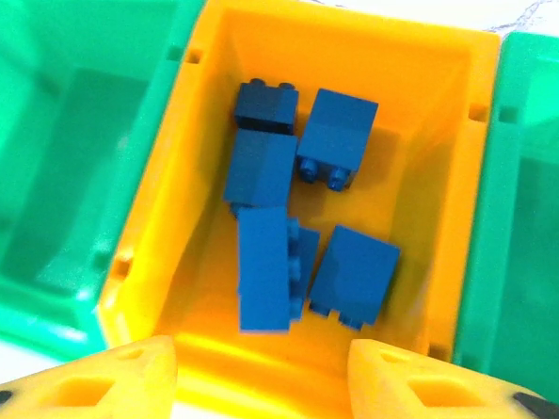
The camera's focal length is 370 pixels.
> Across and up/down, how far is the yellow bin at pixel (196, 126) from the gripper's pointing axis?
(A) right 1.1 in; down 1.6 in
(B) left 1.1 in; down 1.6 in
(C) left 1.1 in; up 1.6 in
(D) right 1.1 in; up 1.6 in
(C) left 1.1 in; up 1.6 in
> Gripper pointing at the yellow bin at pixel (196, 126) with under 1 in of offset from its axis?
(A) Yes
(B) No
(B) No
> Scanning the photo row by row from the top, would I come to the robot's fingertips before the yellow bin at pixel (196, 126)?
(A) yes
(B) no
(B) no
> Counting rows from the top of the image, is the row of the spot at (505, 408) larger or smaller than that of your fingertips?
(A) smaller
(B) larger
(B) larger
